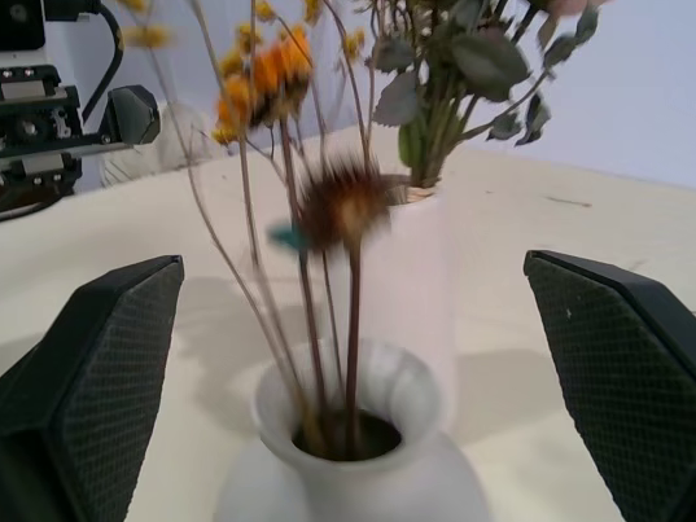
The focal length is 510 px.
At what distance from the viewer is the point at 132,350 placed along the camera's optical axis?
0.075 meters

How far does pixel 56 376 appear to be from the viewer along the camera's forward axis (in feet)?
0.195

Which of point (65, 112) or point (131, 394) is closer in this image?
point (131, 394)

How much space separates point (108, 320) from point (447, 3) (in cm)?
19.0

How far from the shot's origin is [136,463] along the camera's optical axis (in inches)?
3.04

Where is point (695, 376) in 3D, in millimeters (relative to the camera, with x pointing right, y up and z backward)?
(42, -14, -64)

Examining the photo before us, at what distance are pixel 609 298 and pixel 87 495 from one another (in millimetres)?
76

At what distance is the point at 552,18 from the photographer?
0.679 ft

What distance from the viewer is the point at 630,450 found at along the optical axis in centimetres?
7.3

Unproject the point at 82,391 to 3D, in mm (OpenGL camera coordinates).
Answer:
(-32, -16, -60)

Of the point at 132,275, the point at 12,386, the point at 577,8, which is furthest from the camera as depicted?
the point at 577,8

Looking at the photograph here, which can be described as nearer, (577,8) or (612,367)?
(612,367)

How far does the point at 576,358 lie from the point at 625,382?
0.013 metres

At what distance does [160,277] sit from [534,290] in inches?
2.84

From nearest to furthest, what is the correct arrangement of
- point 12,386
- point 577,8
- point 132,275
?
point 12,386 < point 132,275 < point 577,8

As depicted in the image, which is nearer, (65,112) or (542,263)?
(542,263)

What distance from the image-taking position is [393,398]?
22.7cm

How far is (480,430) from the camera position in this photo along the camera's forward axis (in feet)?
0.942

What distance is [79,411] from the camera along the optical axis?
0.059 metres

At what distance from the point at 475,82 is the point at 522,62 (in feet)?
0.065

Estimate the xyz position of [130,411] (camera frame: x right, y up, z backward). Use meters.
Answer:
(-0.032, -0.022, -0.073)

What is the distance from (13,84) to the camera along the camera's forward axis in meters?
0.235

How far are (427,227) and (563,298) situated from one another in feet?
0.489
